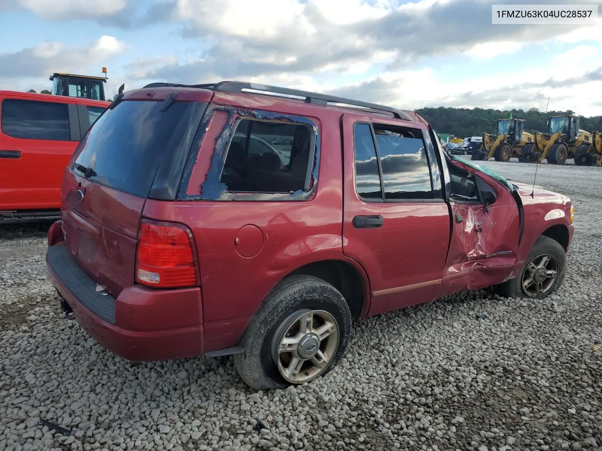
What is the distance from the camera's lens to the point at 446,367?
308 centimetres

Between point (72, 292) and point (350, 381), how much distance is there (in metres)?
1.76

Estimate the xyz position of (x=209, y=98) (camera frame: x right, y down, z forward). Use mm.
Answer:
(-470, -651, 2291)

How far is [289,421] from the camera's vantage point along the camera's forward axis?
246cm

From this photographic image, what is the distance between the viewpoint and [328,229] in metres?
2.60

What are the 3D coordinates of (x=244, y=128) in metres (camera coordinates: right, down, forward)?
(-0.30, -0.53, 2.40)

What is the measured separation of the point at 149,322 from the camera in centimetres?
213

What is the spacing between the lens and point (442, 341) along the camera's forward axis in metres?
3.46

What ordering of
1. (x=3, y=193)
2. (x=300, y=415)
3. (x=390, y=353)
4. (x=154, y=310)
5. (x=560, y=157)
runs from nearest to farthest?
(x=154, y=310) → (x=300, y=415) → (x=390, y=353) → (x=3, y=193) → (x=560, y=157)

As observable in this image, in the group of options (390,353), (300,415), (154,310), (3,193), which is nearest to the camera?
(154,310)

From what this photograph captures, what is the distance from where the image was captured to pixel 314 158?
8.63 feet

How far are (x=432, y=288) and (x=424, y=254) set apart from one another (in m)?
0.34

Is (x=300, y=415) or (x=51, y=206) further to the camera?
(x=51, y=206)

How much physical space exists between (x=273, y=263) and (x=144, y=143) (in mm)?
944

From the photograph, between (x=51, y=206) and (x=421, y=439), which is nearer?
(x=421, y=439)

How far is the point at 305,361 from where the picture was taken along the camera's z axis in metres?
2.81

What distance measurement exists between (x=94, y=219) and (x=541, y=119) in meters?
60.1

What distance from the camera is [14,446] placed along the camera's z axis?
219 cm

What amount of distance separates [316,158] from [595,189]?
1505 centimetres

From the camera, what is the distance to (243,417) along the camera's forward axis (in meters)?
2.48

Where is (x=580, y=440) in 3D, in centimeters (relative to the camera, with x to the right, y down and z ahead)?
(150, 116, 240)

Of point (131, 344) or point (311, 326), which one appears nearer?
point (131, 344)

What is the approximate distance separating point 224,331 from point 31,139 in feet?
16.1
